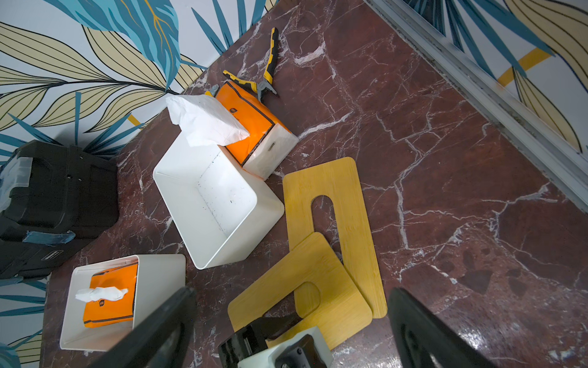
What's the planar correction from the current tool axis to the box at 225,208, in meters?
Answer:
0.128 meters left, then 0.141 meters down
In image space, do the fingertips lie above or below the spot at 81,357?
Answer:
above
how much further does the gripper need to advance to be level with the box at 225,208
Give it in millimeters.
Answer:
279 millimeters
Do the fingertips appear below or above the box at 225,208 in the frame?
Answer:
below
